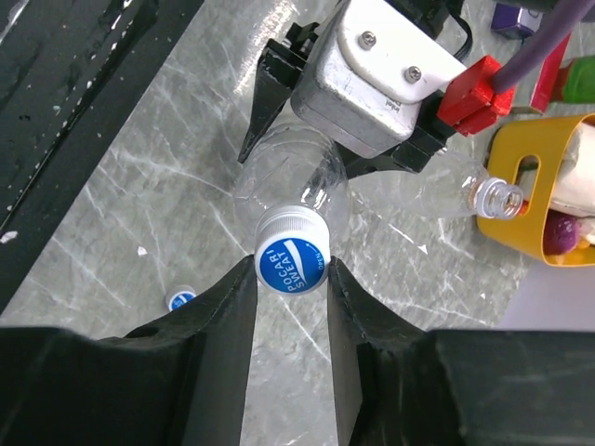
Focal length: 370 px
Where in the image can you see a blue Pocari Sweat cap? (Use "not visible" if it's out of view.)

(x=292, y=260)

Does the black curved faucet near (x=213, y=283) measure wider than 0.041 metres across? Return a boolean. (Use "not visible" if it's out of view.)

not visible

